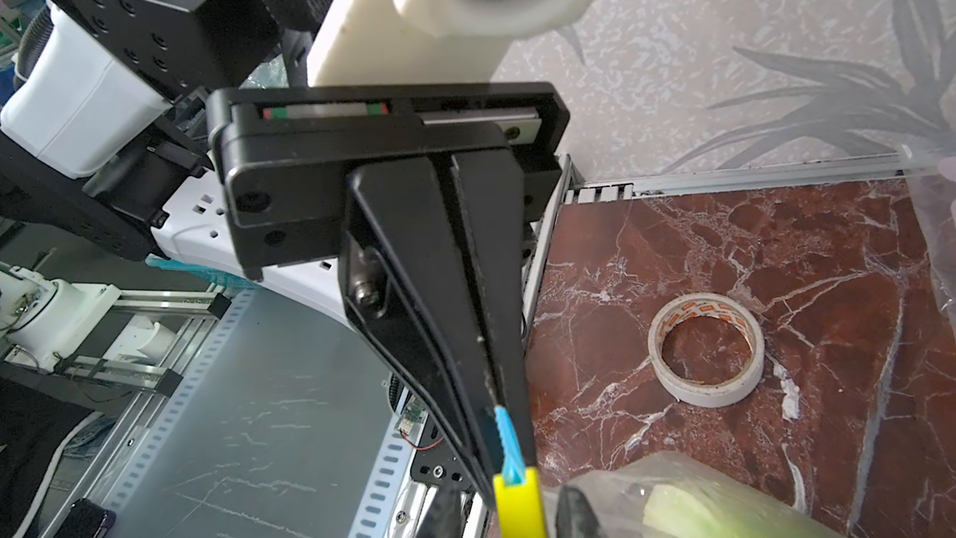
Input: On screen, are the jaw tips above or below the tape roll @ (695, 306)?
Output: below
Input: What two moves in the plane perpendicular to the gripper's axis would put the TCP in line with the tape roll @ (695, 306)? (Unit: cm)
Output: 17.6 to the right, then 16.3 down
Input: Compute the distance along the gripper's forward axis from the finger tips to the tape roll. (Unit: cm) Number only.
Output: 30.9
